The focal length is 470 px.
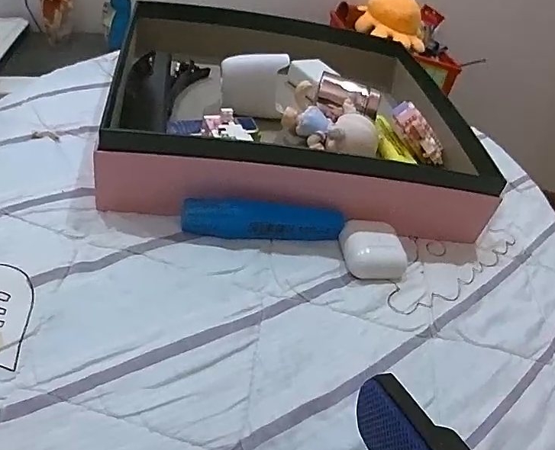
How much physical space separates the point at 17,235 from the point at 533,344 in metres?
0.347

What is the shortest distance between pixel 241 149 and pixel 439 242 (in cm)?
17.1

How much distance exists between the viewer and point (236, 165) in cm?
27.2

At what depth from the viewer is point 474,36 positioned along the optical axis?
1.337 meters

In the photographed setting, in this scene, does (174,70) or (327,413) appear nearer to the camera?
(327,413)

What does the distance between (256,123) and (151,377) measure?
0.709 ft

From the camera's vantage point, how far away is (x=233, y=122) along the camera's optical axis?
0.300 metres

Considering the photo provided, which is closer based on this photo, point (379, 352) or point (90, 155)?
point (379, 352)

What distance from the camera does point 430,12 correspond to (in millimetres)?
1225

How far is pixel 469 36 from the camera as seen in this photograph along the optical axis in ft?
4.370

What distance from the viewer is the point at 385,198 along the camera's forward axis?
0.307 metres

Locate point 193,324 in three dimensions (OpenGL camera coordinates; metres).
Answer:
(-0.043, -0.052, -0.238)

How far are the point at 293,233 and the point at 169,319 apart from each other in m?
0.100

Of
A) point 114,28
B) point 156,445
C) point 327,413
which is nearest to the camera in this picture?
point 156,445

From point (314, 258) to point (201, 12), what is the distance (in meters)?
0.277

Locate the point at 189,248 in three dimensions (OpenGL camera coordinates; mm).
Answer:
(-52, -14, -276)

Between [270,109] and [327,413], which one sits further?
[270,109]

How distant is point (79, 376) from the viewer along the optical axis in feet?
0.649

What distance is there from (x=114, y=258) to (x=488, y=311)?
0.819ft

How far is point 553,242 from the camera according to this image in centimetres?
38.6

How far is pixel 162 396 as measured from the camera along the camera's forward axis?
204mm

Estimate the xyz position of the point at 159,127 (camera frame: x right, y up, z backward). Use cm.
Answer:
(-7.7, 6.5, -30.0)

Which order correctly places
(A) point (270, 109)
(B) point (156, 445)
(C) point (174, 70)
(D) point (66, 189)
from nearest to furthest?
(B) point (156, 445)
(D) point (66, 189)
(A) point (270, 109)
(C) point (174, 70)
